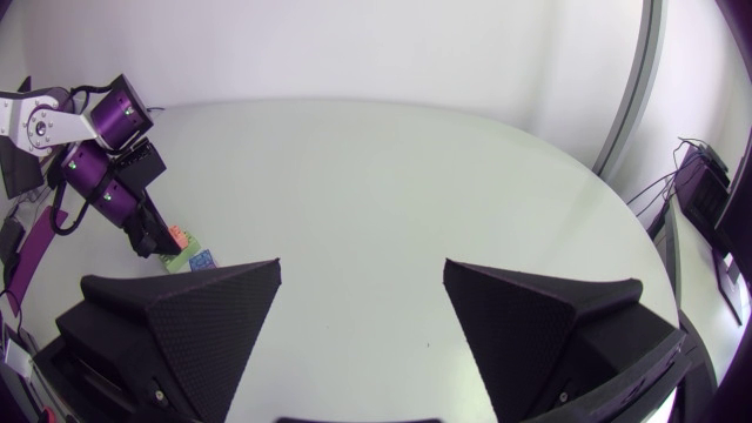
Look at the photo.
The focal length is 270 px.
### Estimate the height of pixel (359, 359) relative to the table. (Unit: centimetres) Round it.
about 0 cm

